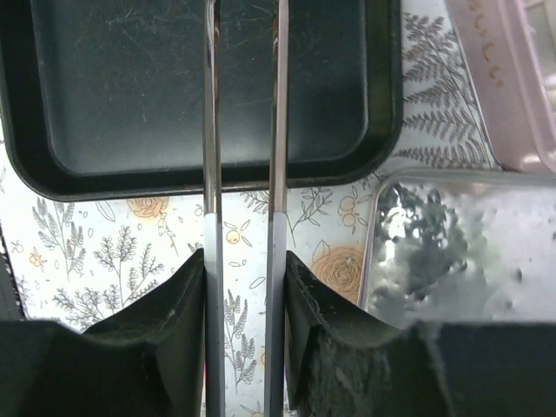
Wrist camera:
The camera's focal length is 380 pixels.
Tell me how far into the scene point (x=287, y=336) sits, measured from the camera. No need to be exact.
Roughly 0.09 meters.

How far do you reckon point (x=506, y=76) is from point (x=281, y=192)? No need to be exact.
Roughly 0.15 meters.

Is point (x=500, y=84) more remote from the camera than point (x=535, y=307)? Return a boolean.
False

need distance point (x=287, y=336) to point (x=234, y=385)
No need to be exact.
Roughly 0.20 meters.

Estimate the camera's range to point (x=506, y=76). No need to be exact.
Roughly 0.20 meters.

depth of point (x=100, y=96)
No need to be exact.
Roughly 0.24 meters.

